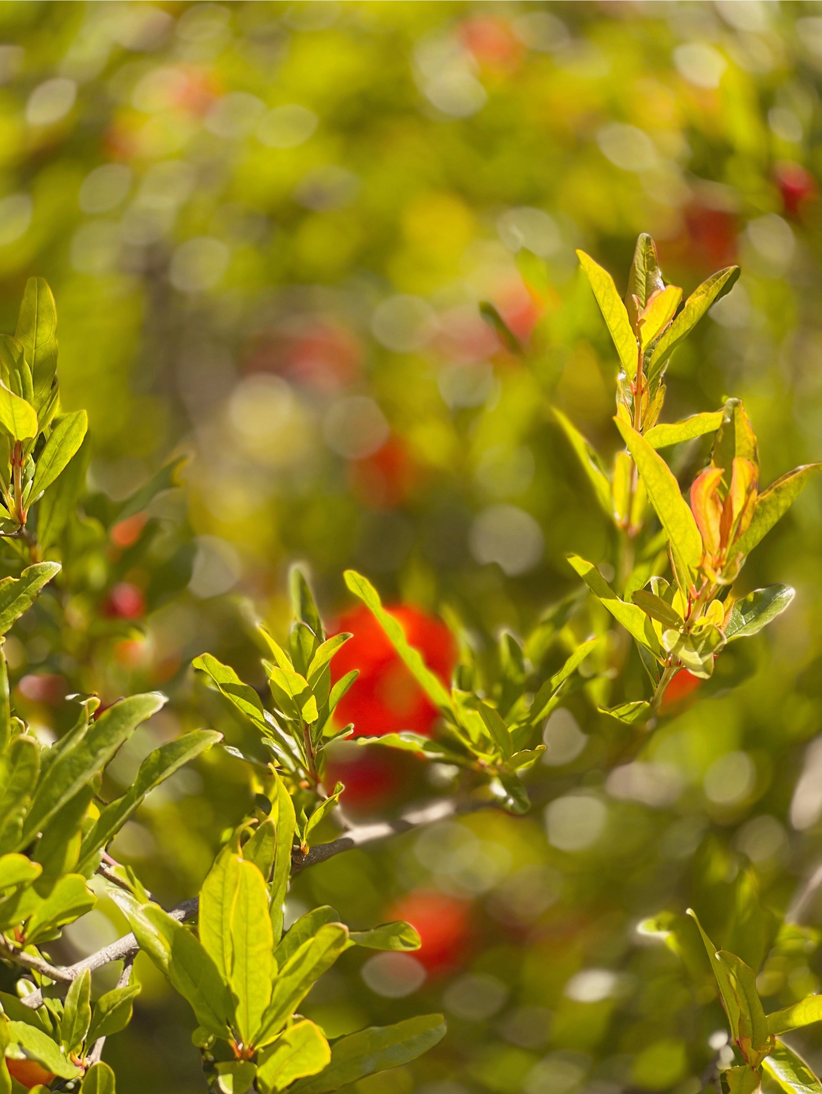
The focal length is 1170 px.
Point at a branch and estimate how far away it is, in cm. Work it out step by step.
Location: (299, 864)
Edge pixels: (23, 999), (489, 802)
Apparent size = √((489 − 23)² + (999 − 802)²) = 506 px
Physical size ≈ 15.1 cm
Depth = focal length × physical size ÷ apparent size = 1170 × 15.1 ÷ 506 = 34.9 cm
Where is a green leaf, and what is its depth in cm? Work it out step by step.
Location: (251, 952)
Edge pixels: (249, 1044), (251, 862)
Apparent size = √((251 − 249)² + (1044 − 862)²) = 182 px
Physical size ≈ 4.6 cm
Depth = focal length × physical size ÷ apparent size = 1170 × 4.6 ÷ 182 = 29.6 cm
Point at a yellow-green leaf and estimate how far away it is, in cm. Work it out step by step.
Location: (667, 505)
Edge pixels: (616, 418), (695, 580)
Apparent size = √((695 − 616)² + (580 − 418)²) = 180 px
Physical size ≈ 4.8 cm
Depth = focal length × physical size ÷ apparent size = 1170 × 4.8 ÷ 180 = 31.2 cm
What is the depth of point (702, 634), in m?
0.327
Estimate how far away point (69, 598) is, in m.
0.467
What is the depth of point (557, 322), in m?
0.494
